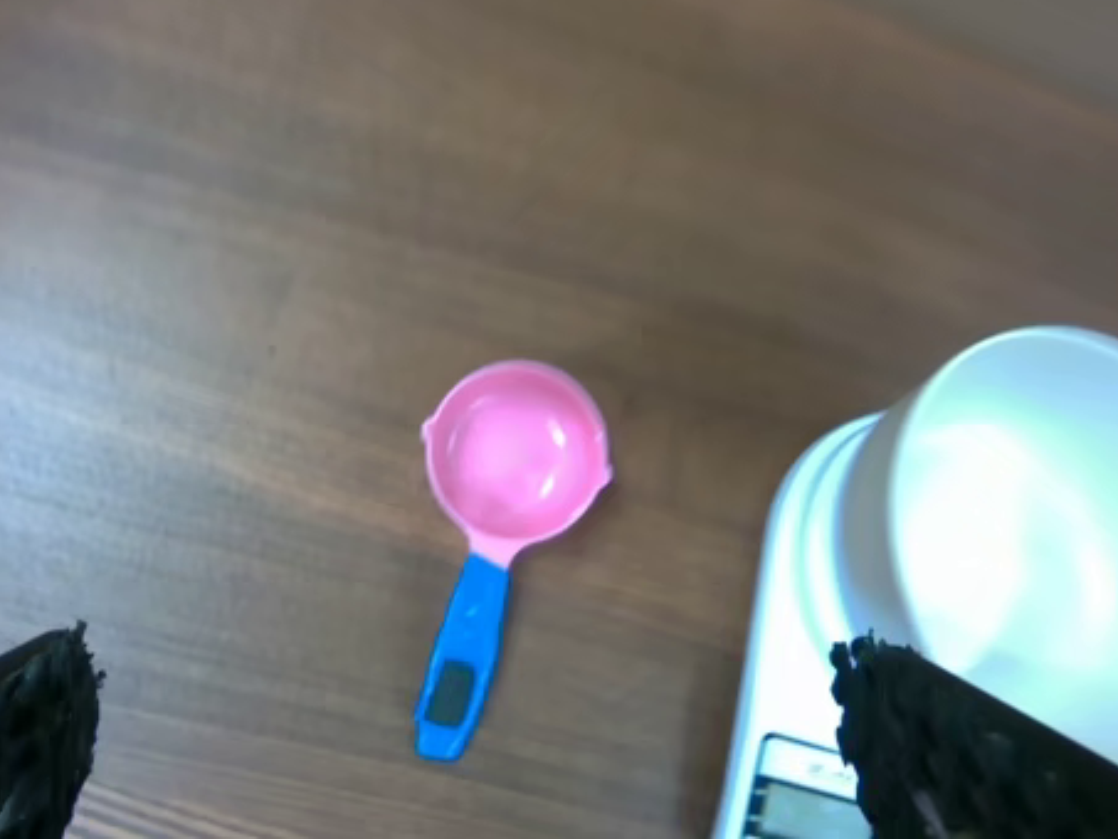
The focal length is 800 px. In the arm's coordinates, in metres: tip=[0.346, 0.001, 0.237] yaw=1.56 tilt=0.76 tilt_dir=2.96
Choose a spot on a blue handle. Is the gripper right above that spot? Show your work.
Blue handle: pixel (475, 615)
Spot straight below the gripper: (382, 650)
Gap right in the picture ≈ 0.036 m
Gap up in the picture ≈ 0.013 m
Picture right, in the arm's axes = (cos(yaw), sin(yaw)) = (cos(1.56), sin(1.56)) = (0.011, 1.000)
Picture up, in the arm's axes = (-sin(yaw), cos(yaw)) = (-1.000, 0.011)
Move = gap right * picture right + gap up * picture up = 0.036 * (0.011, 1.000) + 0.013 * (-1.000, 0.011) = (-0.013, 0.036) m
Target = tip + move = (0.346, 0.001) + (-0.013, 0.036) = (0.333, 0.037) m
Distance to move = sqrt((-0.013)^2 + 0.036^2) = 0.038 m
Lined up (within 0.02 m)? 0.038 >= 0.02, so no
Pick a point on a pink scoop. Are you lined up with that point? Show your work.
Pink scoop: pixel (514, 430)
Spot straight below the gripper: (382, 650)
Gap right in the picture ≈ 0.053 m
Gap up in the picture ≈ 0.094 m
Picture right, in the arm's axes = (cos(yaw), sin(yaw)) = (cos(1.56), sin(1.56)) = (0.011, 1.000)
Picture up, in the arm's axes = (-sin(yaw), cos(yaw)) = (-1.000, 0.011)
Move = gap right * picture right + gap up * picture up = 0.053 * (0.011, 1.000) + 0.094 * (-1.000, 0.011) = (-0.093, 0.054) m
Target = tip + move = (0.346, 0.001) + (-0.093, 0.054) = (0.253, 0.055) m
Distance to move = sqrt((-0.093)^2 + 0.054^2) = 0.108 m
Lined up (within 0.02 m)? 0.108 >= 0.02, so no
